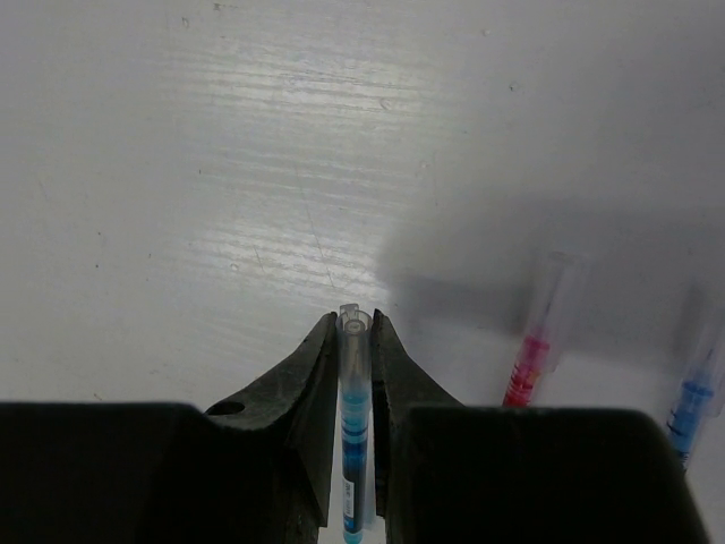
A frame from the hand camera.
Operator: At what distance from the camera does the surface at (261, 314) appear?
Robot: 19.0 cm.
Operator: Between the surface at (523, 59) and the surface at (110, 388), which is nearer the lens?
Robot: The surface at (523, 59).
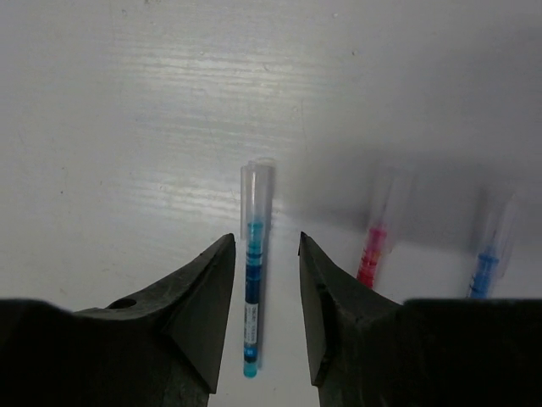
Operator: At what distance from the camera does the surface at (23, 113) appear?
Robot: 19.9 cm.
Operator: Between the surface at (210, 41) and the surface at (84, 85), which is nearer the lens?
Robot: The surface at (210, 41).
